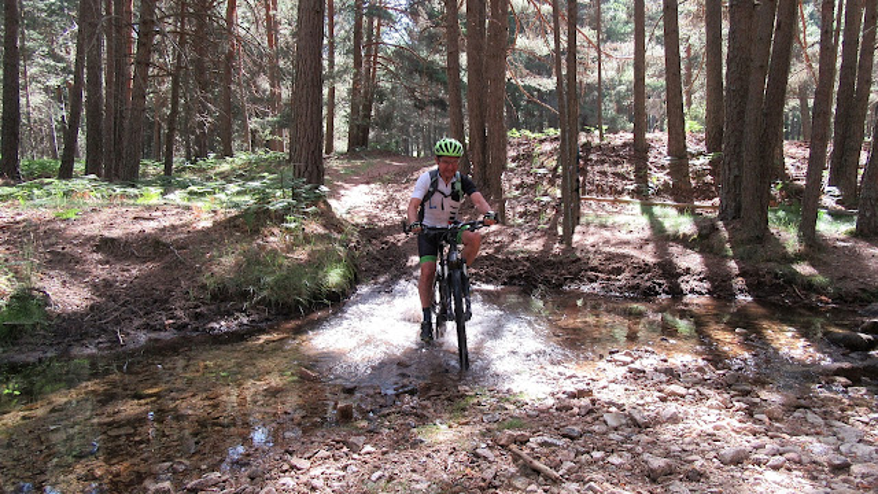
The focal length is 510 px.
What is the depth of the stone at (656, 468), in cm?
305.3
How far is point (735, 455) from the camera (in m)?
3.18
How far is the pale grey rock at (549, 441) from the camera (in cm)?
341.8
